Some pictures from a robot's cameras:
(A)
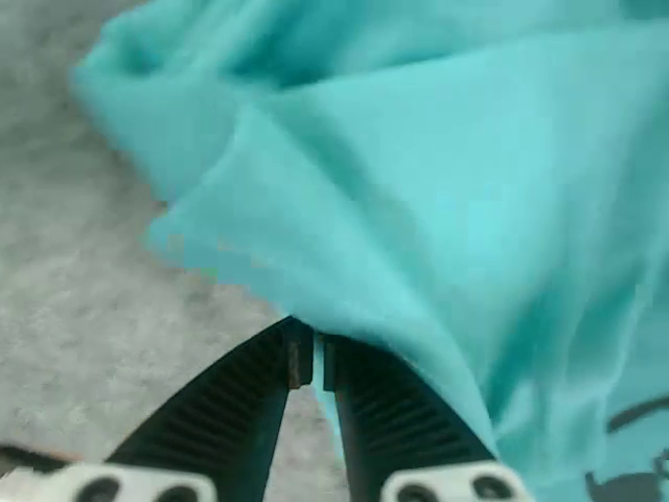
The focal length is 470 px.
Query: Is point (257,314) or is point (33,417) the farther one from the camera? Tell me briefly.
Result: Point (33,417), by depth.
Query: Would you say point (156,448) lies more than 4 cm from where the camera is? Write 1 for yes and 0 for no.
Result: 1
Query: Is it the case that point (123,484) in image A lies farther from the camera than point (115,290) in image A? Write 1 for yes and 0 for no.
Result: 0
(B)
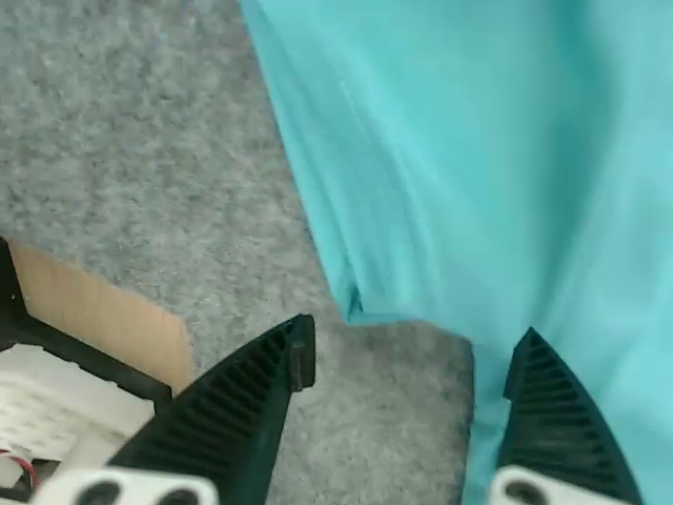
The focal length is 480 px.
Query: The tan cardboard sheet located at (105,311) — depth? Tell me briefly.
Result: Roughly 17.0 cm.
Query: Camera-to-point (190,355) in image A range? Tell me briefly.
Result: Somewhere near 16.3 cm.
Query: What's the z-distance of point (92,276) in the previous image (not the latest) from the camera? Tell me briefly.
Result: Close to 14.8 cm.
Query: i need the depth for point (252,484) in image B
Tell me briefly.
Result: Roughly 8.5 cm.
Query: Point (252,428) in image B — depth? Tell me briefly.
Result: Point (252,428) in image B sits about 9.1 cm away.
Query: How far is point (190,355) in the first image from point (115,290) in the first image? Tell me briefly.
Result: They're about 3.3 cm apart.
